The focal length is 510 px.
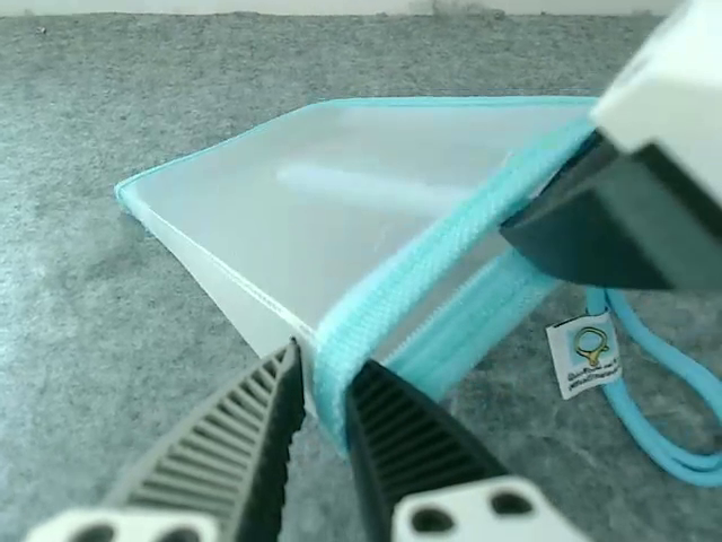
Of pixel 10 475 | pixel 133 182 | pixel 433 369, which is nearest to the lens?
pixel 433 369

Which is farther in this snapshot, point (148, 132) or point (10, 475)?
point (148, 132)

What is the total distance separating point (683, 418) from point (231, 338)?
186 millimetres

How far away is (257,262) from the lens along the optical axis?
0.17m

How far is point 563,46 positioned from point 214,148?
254mm

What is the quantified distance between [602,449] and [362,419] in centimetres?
13.7

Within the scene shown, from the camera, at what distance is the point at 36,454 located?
18.9cm

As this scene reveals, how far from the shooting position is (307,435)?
197 millimetres

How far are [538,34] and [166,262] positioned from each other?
1.002 ft

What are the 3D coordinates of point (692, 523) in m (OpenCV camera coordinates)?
(0.119, 0.089, 0.180)

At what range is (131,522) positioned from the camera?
70mm

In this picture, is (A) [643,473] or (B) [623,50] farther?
(B) [623,50]

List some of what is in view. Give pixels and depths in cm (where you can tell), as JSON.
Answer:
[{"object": "small tag", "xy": [586, 356], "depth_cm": 21.4}, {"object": "blue cord", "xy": [665, 360]}]

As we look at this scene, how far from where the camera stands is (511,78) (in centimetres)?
33.5

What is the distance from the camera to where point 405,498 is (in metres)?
0.08

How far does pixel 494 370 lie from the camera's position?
0.21 meters

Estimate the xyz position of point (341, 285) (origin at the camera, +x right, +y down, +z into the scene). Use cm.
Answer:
(-0.5, 0.4, 14.8)

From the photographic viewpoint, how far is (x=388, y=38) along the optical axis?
36.4 cm
